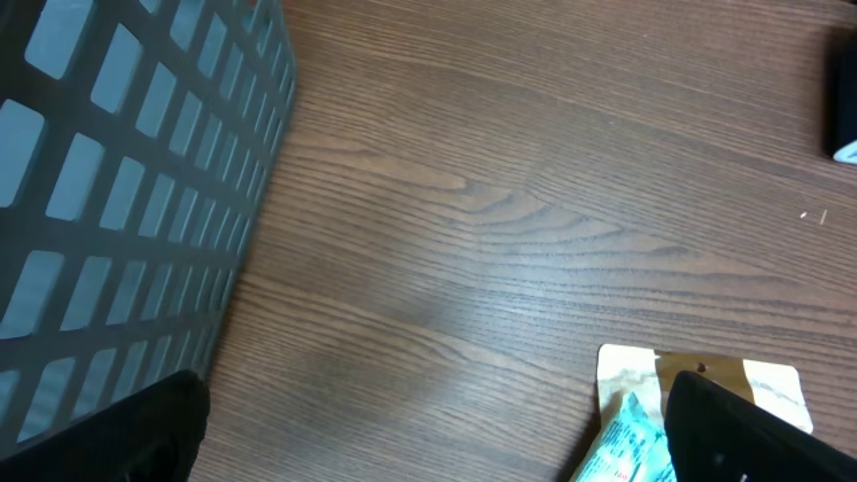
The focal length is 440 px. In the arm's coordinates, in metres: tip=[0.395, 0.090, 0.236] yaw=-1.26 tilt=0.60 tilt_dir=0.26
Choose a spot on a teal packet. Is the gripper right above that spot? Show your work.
Teal packet: pixel (630, 450)
Spot straight below the gripper: (415, 332)
Error right in the picture ≈ 0.149 m
Error up in the picture ≈ -0.077 m
Picture right, in the arm's axes = (cos(yaw), sin(yaw)) = (cos(-1.26), sin(-1.26)) = (0.306, -0.952)
Picture up, in the arm's axes = (-sin(yaw), cos(yaw)) = (0.952, 0.306)
Move = error right × picture right + error up × picture up = 0.149 × (0.306, -0.952) + (-0.077) × (0.952, 0.306) = (-0.028, -0.165) m
Goal = tip + move = (0.395, 0.090) + (-0.028, -0.165) = (0.367, -0.075) m
Distance to move = √((-0.028)² + (-0.165)²) = 0.167 m
Lined up (within 0.02 m)? 0.167 ≥ 0.02, so no
